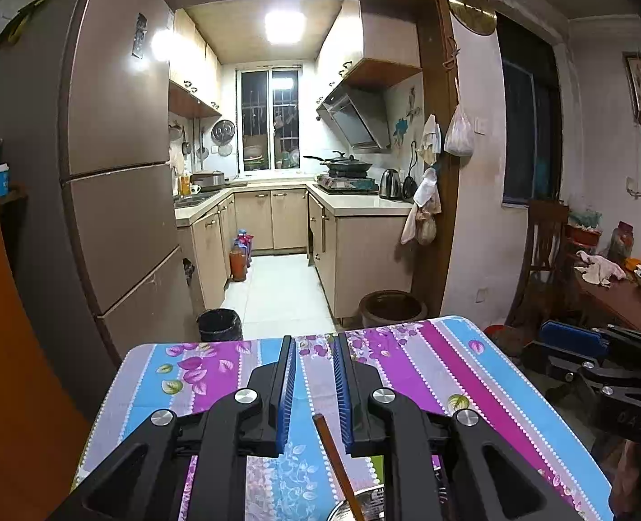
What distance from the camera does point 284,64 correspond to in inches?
107.96

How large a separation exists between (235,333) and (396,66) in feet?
5.847

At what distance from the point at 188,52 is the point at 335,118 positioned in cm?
152.0

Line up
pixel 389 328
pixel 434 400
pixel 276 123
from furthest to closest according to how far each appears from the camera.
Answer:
pixel 276 123
pixel 389 328
pixel 434 400

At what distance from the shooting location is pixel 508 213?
4.508 ft

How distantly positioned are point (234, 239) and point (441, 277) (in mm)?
1993

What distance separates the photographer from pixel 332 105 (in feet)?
7.369

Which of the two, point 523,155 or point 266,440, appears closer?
point 266,440

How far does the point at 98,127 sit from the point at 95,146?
55 millimetres

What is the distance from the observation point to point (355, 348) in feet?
1.696

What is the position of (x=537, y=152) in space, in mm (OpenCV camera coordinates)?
(1487, -750, 1366)

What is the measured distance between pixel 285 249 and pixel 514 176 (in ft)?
7.871

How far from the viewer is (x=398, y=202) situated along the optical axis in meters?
1.701

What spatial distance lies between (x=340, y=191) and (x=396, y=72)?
97.4 centimetres

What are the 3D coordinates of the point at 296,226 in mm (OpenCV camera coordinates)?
(-260, -369, 2992)

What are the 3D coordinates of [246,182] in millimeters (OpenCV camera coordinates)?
(-820, -876, 2960)

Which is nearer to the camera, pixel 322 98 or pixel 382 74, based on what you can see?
pixel 382 74

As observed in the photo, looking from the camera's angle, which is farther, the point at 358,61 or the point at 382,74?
the point at 382,74

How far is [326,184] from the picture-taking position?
2106 mm

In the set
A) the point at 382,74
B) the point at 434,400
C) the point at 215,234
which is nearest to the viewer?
the point at 434,400

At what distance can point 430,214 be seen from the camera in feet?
4.436

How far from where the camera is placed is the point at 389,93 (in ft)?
5.984

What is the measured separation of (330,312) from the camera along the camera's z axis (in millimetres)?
2018
